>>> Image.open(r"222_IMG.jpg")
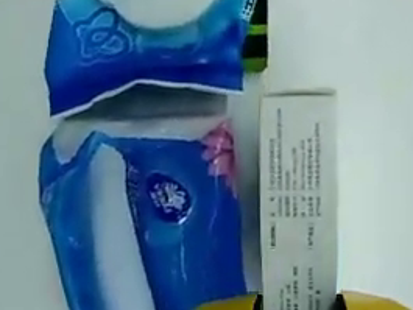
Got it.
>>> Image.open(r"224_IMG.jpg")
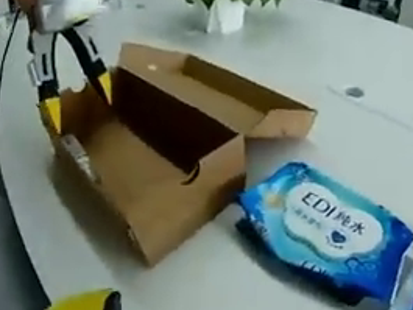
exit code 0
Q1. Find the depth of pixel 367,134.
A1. I'd say 47.0 cm.

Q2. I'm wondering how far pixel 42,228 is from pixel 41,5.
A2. Estimated: 26.9 cm.

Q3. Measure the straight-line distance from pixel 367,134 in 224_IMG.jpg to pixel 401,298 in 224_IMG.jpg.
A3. ~30.1 cm

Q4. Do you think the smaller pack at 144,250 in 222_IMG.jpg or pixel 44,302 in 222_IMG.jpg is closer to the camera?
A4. The smaller pack at 144,250 in 222_IMG.jpg is nearer.

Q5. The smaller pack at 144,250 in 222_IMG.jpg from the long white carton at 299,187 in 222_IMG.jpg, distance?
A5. They're about 6.2 cm apart.

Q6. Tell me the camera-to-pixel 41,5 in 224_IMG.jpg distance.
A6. Roughly 32.1 cm.

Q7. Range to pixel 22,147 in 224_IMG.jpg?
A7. I'd estimate 53.7 cm.

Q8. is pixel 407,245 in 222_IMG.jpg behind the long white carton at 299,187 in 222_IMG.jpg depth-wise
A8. yep

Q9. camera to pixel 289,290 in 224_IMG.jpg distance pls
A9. Its depth is about 29.6 cm.

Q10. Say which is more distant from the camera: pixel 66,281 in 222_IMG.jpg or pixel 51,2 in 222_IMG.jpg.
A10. Pixel 51,2 in 222_IMG.jpg sits farther back.

